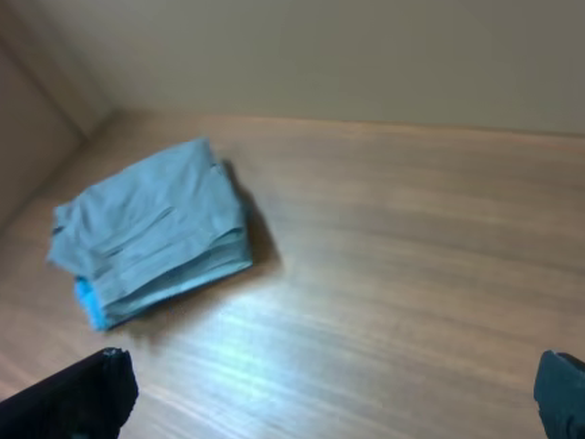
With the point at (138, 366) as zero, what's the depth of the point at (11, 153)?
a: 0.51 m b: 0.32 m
b
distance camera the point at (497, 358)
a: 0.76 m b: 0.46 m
b
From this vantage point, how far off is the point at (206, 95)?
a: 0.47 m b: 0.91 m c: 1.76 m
b
